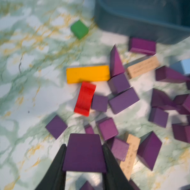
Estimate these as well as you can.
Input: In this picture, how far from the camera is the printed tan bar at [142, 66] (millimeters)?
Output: The printed tan bar at [142, 66] has a depth from the camera of 235 millimeters.
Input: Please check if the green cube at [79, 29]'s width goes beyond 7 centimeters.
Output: no
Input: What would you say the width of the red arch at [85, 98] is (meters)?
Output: The breadth of the red arch at [85, 98] is about 0.028 meters.
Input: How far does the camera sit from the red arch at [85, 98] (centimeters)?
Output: In this image, the depth of the red arch at [85, 98] is roughly 21.3 centimeters.
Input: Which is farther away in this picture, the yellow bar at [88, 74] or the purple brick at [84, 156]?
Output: For the yellow bar at [88, 74] versus the purple brick at [84, 156], the deeper object is the yellow bar.
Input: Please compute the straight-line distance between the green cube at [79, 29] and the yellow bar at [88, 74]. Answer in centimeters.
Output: A straight line from the green cube at [79, 29] to the yellow bar at [88, 74] would be 9.7 centimeters long.
